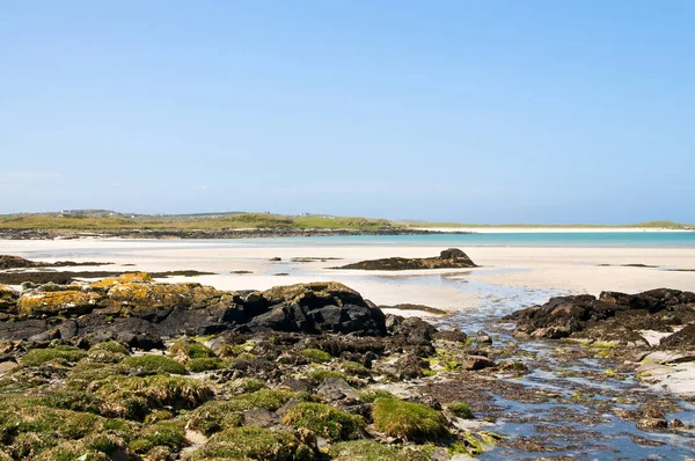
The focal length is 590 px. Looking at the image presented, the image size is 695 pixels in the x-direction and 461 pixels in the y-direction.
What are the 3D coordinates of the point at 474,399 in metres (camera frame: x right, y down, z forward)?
(3.19, 4.24, 14.77)

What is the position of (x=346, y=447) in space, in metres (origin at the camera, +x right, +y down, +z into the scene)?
(-0.01, 3.85, 10.41)

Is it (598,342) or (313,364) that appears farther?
(598,342)

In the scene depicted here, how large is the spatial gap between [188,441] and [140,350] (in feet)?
30.6

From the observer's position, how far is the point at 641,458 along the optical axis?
10.7 m

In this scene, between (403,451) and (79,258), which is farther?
(79,258)

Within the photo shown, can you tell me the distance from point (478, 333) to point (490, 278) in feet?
81.5

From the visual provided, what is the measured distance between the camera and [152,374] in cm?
1423

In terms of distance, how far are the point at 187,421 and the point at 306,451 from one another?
2.86m

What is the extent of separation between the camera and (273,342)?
827 inches

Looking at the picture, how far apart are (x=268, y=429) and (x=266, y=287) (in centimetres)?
2666

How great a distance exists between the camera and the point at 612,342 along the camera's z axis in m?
22.7

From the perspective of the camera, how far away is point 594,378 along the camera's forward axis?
16.9 meters

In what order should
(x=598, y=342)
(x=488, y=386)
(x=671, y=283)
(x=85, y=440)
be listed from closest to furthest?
(x=85, y=440) → (x=488, y=386) → (x=598, y=342) → (x=671, y=283)

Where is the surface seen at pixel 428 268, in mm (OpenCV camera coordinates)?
(7773, 3635, 56656)

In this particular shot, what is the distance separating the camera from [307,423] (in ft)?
36.9

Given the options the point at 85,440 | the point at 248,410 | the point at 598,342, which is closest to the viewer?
the point at 85,440

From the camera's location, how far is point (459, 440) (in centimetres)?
1152

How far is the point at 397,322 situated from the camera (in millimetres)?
25234

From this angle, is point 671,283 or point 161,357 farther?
point 671,283

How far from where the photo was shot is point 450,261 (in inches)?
2314

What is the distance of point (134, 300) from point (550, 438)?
59.3 feet

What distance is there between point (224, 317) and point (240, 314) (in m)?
0.78
